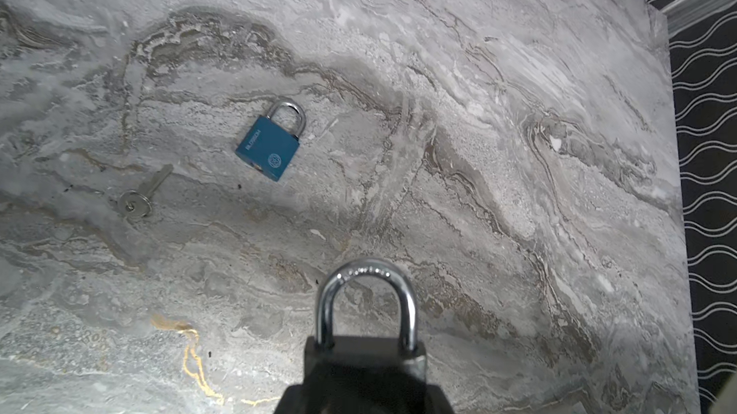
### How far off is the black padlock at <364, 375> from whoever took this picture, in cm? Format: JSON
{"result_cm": 8.4}

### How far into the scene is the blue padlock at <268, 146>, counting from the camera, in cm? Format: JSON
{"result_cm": 26.0}

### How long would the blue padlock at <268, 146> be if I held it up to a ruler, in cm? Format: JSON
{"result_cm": 6.5}

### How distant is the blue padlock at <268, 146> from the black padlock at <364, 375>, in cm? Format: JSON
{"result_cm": 21.0}

